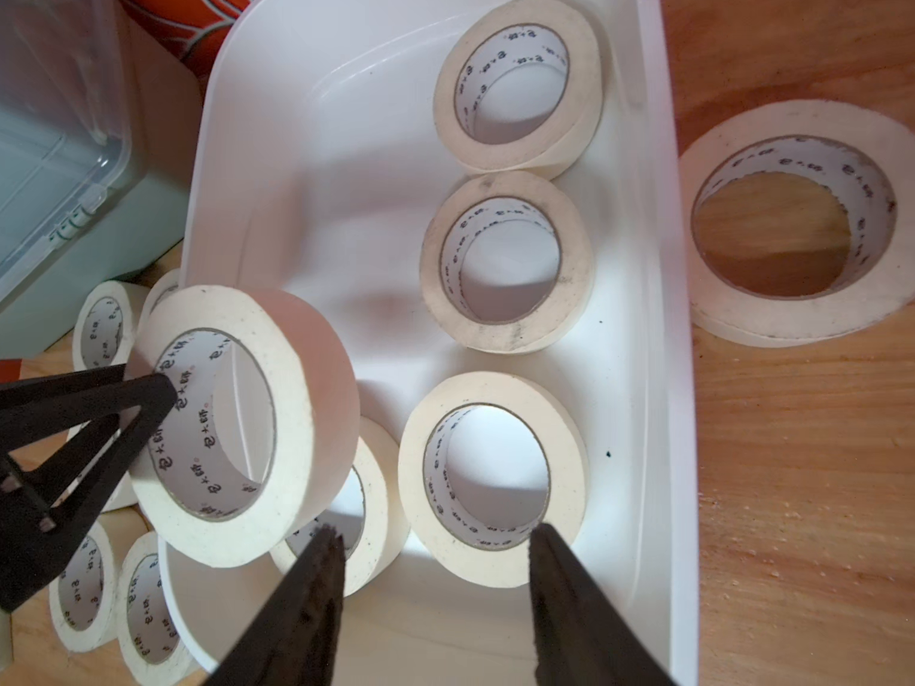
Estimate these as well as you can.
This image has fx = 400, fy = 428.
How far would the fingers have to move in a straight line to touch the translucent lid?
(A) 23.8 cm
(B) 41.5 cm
(B)
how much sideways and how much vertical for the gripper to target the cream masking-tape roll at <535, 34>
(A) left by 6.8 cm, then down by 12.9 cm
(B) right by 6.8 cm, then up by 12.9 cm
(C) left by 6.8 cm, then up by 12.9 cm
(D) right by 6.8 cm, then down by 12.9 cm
(B)
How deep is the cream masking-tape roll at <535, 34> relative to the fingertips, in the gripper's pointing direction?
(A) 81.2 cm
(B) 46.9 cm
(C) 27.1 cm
(C)
